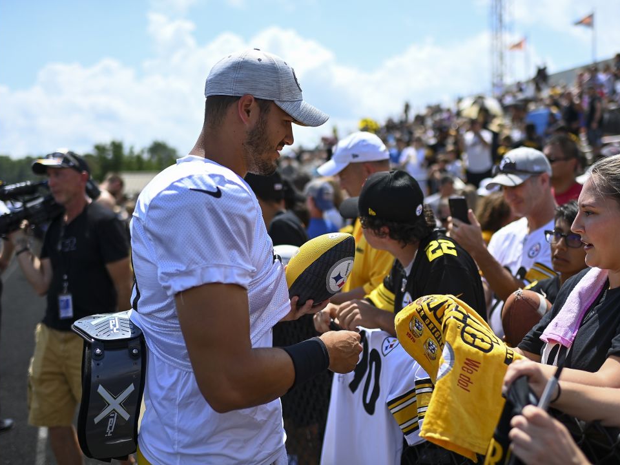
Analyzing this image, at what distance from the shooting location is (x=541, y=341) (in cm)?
223

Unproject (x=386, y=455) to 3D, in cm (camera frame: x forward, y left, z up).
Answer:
(283, -34, -100)

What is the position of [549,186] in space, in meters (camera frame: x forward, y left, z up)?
(4.35, -1.68, 0.32)

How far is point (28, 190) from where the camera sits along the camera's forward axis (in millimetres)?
5588

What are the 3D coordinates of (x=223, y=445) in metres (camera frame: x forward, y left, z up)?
(1.92, 0.26, -0.64)

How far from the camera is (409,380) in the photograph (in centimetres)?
282

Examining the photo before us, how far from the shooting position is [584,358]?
1908mm

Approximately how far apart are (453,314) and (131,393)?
103 centimetres

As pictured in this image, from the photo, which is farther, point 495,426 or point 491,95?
point 491,95

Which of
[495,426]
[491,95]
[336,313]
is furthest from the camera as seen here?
[491,95]

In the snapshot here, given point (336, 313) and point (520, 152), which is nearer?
point (336, 313)

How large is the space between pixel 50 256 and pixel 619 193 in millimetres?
4171

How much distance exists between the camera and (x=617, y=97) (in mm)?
16547

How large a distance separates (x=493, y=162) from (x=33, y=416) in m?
10.8

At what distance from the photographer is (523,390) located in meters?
1.48

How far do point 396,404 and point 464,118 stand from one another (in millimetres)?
20519

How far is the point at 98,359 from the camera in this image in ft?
6.61

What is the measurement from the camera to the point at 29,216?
16.9ft

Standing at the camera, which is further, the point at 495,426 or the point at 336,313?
the point at 336,313

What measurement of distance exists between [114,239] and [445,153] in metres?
12.2

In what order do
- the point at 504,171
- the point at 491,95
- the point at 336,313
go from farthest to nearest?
the point at 491,95 > the point at 504,171 > the point at 336,313

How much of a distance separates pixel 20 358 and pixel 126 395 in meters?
7.00

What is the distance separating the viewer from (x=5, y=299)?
41.3 ft
